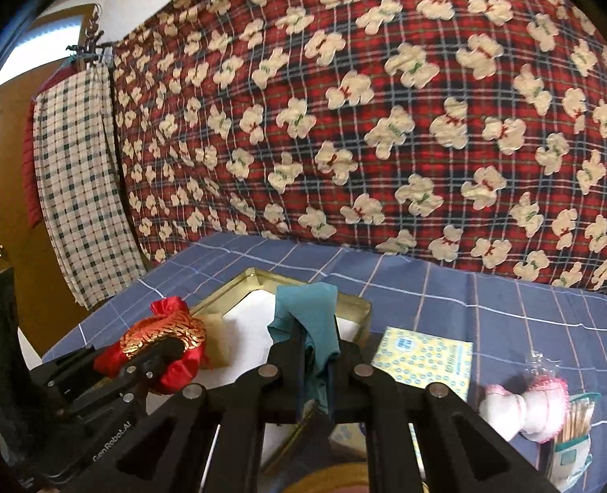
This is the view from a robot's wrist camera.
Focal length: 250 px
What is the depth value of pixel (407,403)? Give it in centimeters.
6.0
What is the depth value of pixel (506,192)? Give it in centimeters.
27.5
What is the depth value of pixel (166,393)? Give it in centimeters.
12.7
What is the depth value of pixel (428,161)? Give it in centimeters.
31.7
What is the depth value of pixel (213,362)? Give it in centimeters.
24.2
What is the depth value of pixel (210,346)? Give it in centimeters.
23.0
